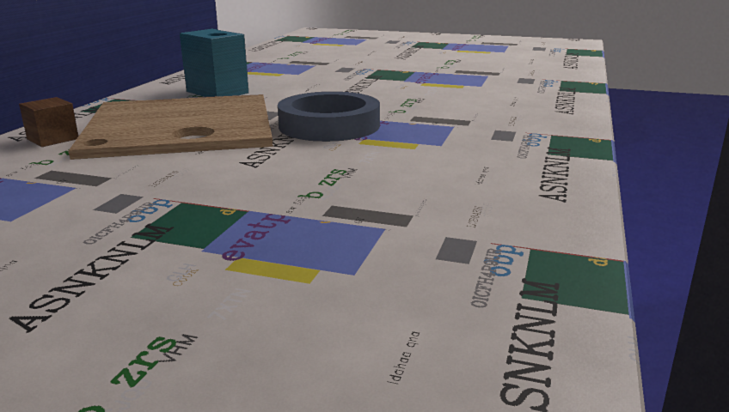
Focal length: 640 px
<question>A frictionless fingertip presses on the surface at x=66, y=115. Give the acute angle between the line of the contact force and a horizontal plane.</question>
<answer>0 deg</answer>
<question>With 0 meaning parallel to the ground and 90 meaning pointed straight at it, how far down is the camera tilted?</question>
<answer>24 deg</answer>
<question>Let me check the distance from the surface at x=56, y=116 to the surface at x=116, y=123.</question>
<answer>2.3 inches</answer>
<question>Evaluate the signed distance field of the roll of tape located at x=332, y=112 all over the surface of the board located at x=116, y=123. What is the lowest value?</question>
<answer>0.4 inches</answer>
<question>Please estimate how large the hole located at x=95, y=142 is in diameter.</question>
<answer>0.8 inches</answer>
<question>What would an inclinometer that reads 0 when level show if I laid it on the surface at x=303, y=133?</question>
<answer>90 deg</answer>
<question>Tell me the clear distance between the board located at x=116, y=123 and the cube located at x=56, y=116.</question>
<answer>0.2 inches</answer>
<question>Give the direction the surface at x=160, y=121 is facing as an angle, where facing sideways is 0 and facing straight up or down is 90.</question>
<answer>90 deg</answer>
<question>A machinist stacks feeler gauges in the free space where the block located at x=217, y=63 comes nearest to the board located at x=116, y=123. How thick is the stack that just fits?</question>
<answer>0.7 inches</answer>
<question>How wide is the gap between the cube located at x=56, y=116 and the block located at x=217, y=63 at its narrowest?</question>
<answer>7.1 inches</answer>
